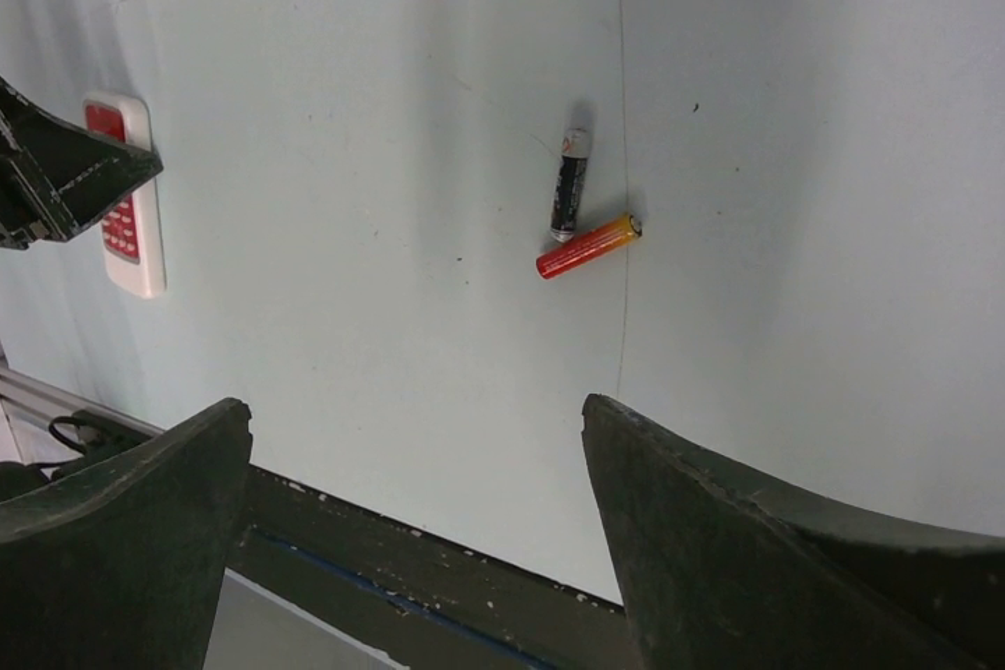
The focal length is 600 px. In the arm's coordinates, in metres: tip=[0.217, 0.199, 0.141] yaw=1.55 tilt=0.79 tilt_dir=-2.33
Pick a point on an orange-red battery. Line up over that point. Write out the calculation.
Orange-red battery: pixel (620, 231)
Where the gripper would land: (603, 286)
Gap right in the image ≈ 0.007 m
Gap up in the image ≈ 0.025 m
Image right, in the arm's axes = (cos(yaw), sin(yaw)) = (cos(1.55), sin(1.55)) = (0.021, 1.000)
Image up, in the arm's axes = (-sin(yaw), cos(yaw)) = (-1.000, 0.021)
Move = gap right · image right + gap up · image up = 0.007 · (0.021, 1.000) + 0.025 · (-1.000, 0.021) = (-0.025, 0.008) m
New position = tip + move = (0.217, 0.199) + (-0.025, 0.008) = (0.192, 0.207) m
Length of the move = √((-0.025)² + 0.008²) = 0.026 m
Lined up to begin with (within 0.02 m)? 0.026 ≥ 0.02, so no
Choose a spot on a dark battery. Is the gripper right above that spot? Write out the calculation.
Dark battery: pixel (575, 150)
Where the gripper would land: (603, 286)
Gap right in the image ≈ -0.014 m
Gap up in the image ≈ 0.053 m
Image right, in the arm's axes = (cos(yaw), sin(yaw)) = (cos(1.55), sin(1.55)) = (0.021, 1.000)
Image up, in the arm's axes = (-sin(yaw), cos(yaw)) = (-1.000, 0.021)
Move = gap right · image right + gap up · image up = -0.014 · (0.021, 1.000) + 0.053 · (-1.000, 0.021) = (-0.053, -0.013) m
New position = tip + move = (0.217, 0.199) + (-0.053, -0.013) = (0.164, 0.186) m
Length of the move = √((-0.053)² + (-0.013)²) = 0.055 m
Lined up (within 0.02 m)? 0.055 ≥ 0.02, so no
